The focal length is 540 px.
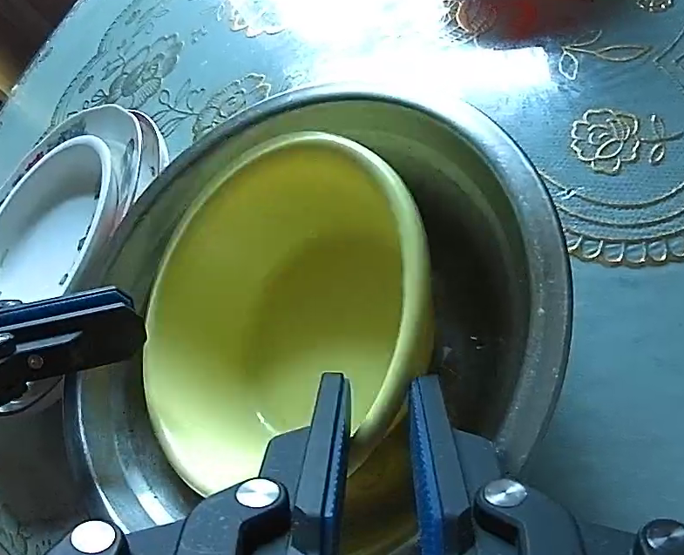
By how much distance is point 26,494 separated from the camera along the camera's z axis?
26.1 cm

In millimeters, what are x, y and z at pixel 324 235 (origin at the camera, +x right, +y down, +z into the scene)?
(-6, -14, 185)

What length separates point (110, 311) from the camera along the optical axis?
18.6cm

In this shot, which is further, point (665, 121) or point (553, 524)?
point (665, 121)

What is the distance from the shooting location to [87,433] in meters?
0.18

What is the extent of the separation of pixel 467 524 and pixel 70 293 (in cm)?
22.6

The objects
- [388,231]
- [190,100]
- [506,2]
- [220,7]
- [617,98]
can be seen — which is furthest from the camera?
[220,7]

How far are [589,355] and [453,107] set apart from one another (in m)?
0.09

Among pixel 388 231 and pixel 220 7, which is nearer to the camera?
pixel 388 231

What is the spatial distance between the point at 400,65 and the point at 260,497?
0.772 feet

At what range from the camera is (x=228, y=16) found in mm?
377

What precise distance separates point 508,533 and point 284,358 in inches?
5.08

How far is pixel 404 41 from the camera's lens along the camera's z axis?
0.27 m

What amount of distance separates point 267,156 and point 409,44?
13.3 cm

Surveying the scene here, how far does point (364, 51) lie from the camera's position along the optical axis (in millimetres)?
280

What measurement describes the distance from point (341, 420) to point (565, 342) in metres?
0.05

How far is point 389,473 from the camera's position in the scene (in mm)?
145

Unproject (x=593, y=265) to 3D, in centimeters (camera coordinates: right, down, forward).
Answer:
(8.8, -0.3, 17.3)

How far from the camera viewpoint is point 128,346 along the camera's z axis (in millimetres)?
190

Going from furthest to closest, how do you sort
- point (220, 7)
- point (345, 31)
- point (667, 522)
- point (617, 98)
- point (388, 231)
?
point (220, 7) > point (345, 31) > point (617, 98) > point (388, 231) > point (667, 522)

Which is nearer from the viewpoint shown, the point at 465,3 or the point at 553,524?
the point at 553,524

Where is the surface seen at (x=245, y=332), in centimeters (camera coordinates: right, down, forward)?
(-3.7, 2.1, 20.3)

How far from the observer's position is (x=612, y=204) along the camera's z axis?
17.8 centimetres
